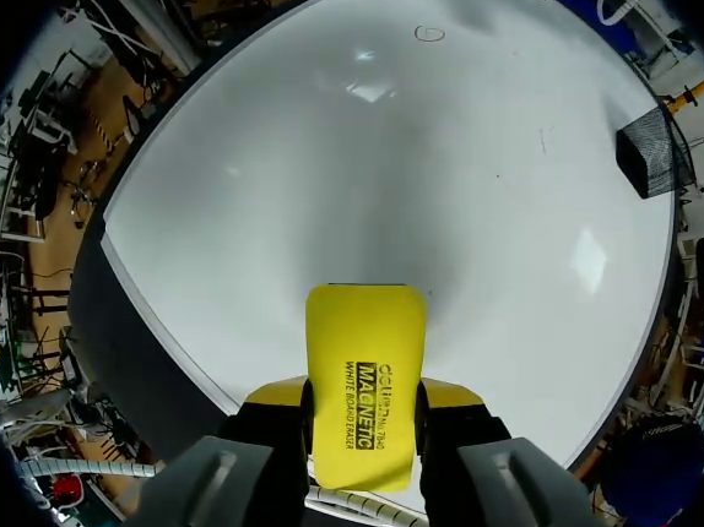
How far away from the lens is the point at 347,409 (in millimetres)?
95

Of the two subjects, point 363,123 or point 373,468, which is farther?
point 363,123

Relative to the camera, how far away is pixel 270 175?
17.6cm

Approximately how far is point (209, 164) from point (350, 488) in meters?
0.237

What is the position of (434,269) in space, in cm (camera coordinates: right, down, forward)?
(5.5, 0.4, 16.5)

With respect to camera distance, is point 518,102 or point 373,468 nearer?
point 373,468

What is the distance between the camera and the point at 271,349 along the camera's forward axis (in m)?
0.168

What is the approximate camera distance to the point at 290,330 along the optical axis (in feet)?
0.551

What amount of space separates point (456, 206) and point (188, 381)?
0.838 feet

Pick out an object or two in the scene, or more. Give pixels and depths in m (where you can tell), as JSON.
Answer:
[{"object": "eraser", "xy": [366, 380], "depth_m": 0.097}, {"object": "whiteboard", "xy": [334, 164], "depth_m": 0.173}, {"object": "small red circle", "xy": [431, 32]}]

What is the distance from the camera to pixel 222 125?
0.182 m

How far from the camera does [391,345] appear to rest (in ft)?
0.304

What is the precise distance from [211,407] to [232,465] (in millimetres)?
169

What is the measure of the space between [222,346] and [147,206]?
0.150 m

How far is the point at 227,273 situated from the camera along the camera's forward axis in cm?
17.3

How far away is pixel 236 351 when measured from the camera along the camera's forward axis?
0.556ft

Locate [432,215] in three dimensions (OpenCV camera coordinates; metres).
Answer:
(0.054, -0.033, 0.167)
